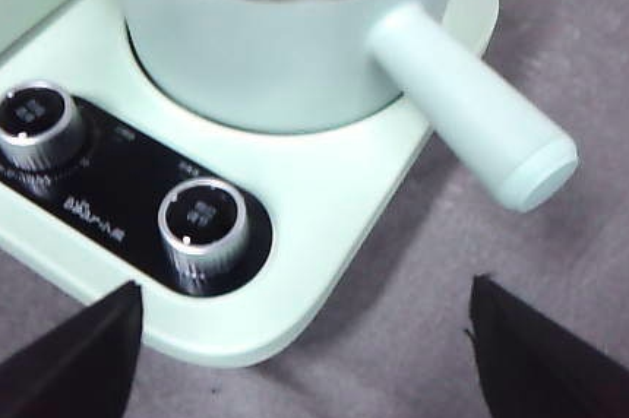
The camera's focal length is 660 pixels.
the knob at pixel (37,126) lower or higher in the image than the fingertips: Higher.
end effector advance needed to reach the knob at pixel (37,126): 0.145 m.
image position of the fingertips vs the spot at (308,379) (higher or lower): Higher.
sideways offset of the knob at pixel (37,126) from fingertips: Left: 0.107 m.
